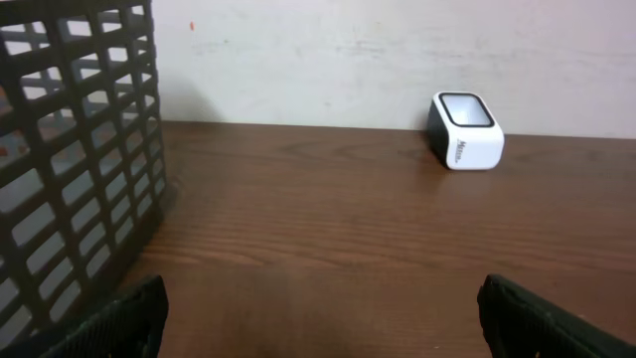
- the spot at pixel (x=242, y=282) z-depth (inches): 11.8
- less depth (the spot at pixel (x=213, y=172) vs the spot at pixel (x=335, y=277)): spot at pixel (x=335, y=277)
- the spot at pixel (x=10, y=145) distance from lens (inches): 6.3
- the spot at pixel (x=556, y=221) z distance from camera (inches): 15.8
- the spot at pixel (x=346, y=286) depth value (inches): 11.9
